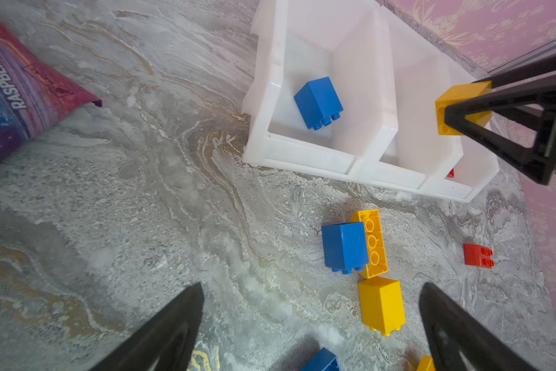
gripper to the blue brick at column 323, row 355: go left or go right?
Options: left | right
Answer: right
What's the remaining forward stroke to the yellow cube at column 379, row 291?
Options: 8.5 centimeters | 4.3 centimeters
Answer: 8.5 centimeters
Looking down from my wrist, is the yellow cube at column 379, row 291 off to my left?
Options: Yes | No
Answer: No
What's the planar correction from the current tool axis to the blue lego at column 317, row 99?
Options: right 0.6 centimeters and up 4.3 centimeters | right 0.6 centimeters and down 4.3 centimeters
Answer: right 0.6 centimeters and up 4.3 centimeters
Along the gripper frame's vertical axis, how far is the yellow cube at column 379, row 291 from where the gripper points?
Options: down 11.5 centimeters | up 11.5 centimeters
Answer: down 11.5 centimeters
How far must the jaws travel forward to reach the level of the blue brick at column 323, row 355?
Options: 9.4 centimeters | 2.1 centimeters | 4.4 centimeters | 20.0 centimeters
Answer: 4.4 centimeters
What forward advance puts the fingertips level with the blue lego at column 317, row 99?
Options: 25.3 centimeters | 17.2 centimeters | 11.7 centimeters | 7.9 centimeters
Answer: 17.2 centimeters
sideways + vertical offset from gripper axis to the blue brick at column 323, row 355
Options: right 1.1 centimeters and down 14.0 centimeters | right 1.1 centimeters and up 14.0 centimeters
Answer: right 1.1 centimeters and down 14.0 centimeters
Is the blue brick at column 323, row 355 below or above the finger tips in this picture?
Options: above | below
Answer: below
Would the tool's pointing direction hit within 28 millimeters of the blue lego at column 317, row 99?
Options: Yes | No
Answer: No
